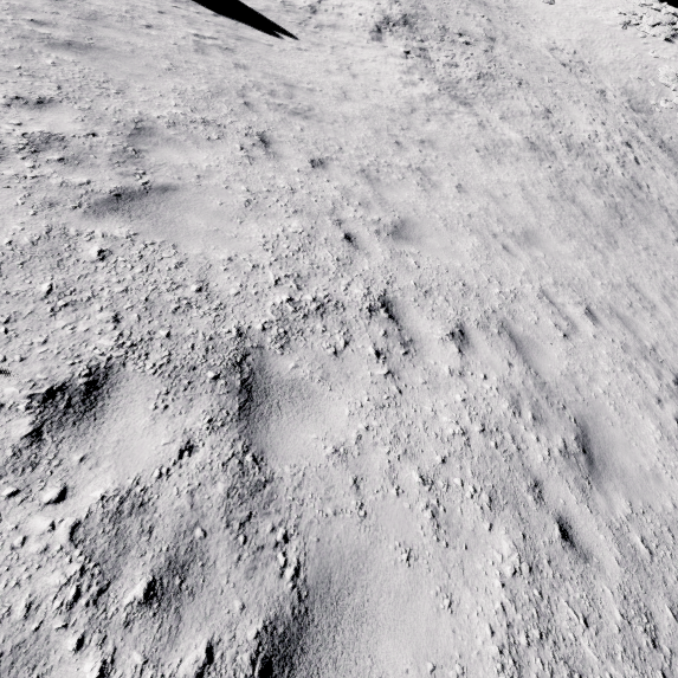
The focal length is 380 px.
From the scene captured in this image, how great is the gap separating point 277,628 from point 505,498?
227cm

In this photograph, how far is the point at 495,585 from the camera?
9.10 feet

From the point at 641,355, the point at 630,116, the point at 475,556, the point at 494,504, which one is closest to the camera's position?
the point at 475,556

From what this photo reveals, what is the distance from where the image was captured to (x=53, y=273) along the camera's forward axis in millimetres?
2933

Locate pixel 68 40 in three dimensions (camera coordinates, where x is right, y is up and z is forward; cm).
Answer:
(-431, 473, 598)

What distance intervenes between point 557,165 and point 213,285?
15.3 meters

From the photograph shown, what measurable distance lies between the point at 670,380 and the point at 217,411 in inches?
317

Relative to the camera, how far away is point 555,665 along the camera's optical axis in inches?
102

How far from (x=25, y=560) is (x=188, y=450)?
3.02 ft

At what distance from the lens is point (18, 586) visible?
67.8 inches

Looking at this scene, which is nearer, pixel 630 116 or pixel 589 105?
pixel 589 105

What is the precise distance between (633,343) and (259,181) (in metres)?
7.41

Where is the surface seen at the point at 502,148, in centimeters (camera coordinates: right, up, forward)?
(552, 645, 1297)

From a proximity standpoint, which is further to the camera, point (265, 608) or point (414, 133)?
point (414, 133)

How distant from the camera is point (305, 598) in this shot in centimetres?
220

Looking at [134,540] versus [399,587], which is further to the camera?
[399,587]

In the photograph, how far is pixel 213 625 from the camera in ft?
6.36

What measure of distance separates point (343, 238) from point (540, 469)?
369cm

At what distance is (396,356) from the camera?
407 cm

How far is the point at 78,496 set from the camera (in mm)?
2055

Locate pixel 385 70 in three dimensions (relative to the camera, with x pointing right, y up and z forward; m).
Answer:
(1.71, 10.03, 14.26)

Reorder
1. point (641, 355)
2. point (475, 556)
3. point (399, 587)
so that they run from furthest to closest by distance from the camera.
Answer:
1. point (641, 355)
2. point (475, 556)
3. point (399, 587)

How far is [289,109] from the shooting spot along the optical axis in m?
8.31
